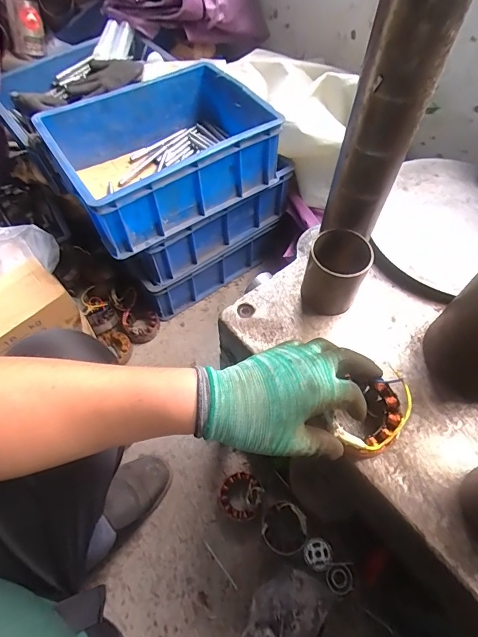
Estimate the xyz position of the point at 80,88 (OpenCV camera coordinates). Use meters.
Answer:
(-0.371, -0.539, 0.889)

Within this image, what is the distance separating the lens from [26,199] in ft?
3.448

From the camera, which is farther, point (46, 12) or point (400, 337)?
point (46, 12)

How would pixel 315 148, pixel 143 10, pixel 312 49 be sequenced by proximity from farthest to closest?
pixel 312 49
pixel 143 10
pixel 315 148

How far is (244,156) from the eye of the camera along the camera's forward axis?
0.724 metres

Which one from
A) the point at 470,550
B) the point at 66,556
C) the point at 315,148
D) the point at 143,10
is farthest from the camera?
the point at 143,10

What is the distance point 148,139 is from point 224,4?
1.230ft

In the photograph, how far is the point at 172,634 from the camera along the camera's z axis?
676mm

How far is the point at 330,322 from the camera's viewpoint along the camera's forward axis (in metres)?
0.482

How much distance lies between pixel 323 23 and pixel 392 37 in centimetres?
87.9

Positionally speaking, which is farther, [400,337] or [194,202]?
[194,202]

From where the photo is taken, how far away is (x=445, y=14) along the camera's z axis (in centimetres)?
26.3

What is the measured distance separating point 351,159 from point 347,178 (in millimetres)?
19

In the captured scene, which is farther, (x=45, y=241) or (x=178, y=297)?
(x=178, y=297)

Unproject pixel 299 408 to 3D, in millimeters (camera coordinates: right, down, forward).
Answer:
(52, 77, 329)

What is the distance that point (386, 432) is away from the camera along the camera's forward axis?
0.377m

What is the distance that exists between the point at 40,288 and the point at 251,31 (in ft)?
2.803

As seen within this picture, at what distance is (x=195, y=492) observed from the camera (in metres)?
0.791

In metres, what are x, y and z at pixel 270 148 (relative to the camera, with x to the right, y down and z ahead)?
(0.063, -0.336, 0.744)

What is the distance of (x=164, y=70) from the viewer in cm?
82.7

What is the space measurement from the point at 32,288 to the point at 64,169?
22.9cm

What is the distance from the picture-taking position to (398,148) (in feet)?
1.179

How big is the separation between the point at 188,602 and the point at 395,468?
1.749 ft
